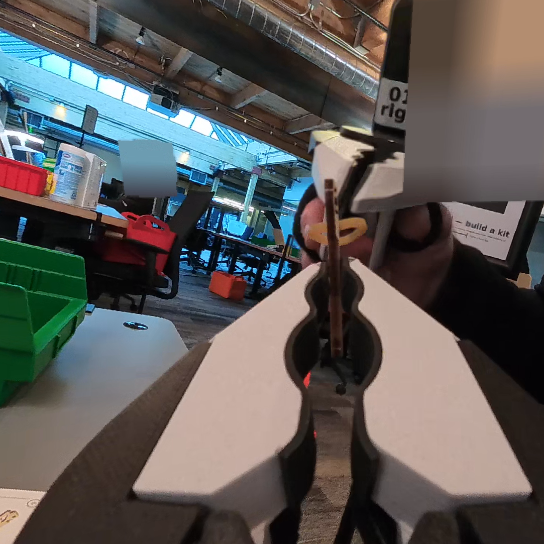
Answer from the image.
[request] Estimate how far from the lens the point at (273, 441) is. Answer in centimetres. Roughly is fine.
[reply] Approx. 7 centimetres.
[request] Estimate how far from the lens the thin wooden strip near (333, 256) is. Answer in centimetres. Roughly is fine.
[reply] Approx. 13 centimetres.
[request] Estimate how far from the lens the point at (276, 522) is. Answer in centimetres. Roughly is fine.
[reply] Approx. 23 centimetres.
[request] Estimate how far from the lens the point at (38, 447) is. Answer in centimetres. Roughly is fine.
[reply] Approx. 31 centimetres.
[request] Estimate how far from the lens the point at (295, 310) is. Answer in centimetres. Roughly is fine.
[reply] Approx. 10 centimetres.
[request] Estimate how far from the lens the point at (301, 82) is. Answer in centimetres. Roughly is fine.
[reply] Approx. 450 centimetres.
